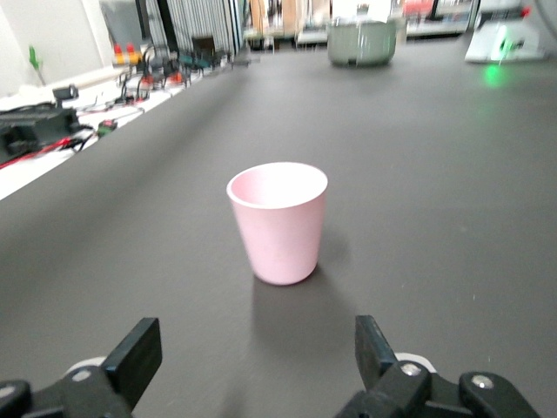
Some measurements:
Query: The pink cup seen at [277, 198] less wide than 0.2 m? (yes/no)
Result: Yes
